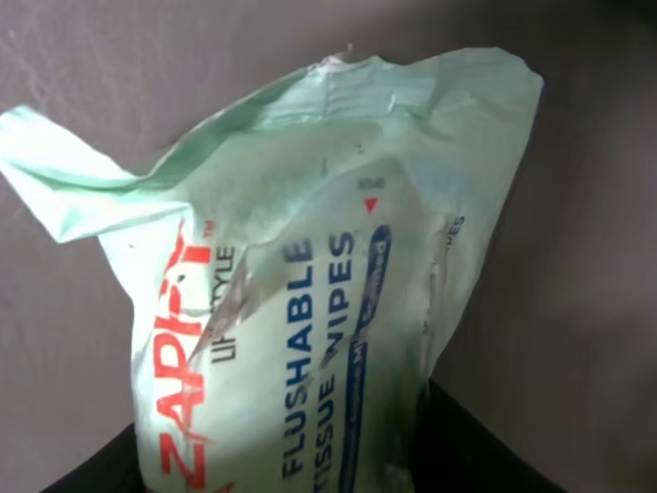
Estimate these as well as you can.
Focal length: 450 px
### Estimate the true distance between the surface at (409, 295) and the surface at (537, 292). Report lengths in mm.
51 mm or so.

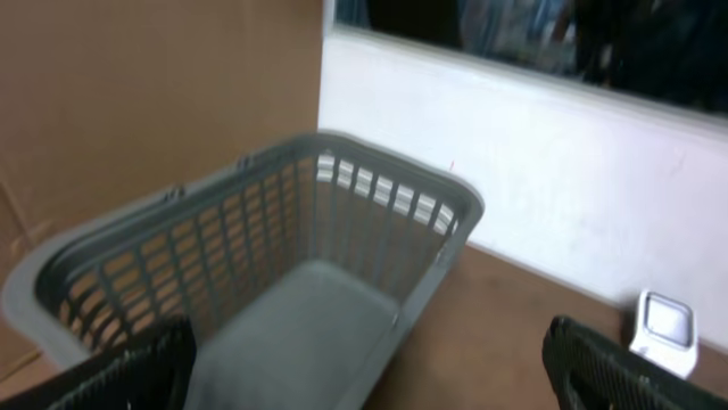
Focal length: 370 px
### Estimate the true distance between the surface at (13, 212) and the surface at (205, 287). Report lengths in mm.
228 mm or so.

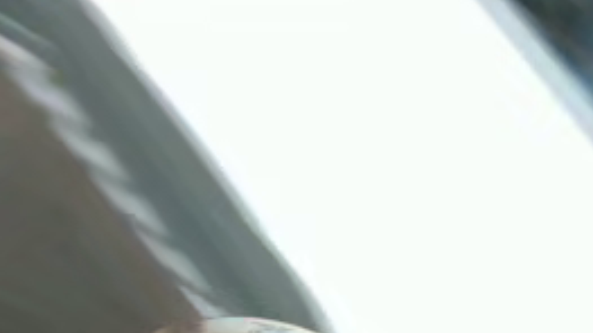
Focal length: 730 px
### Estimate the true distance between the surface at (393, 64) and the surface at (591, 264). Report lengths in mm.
210 mm or so.

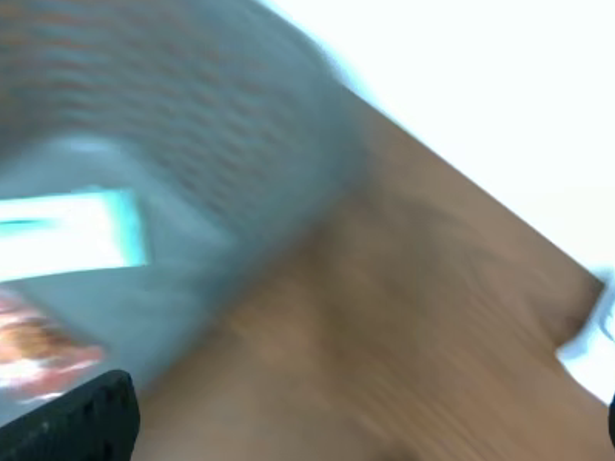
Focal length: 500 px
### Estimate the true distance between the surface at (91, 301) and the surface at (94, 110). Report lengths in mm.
178 mm or so.

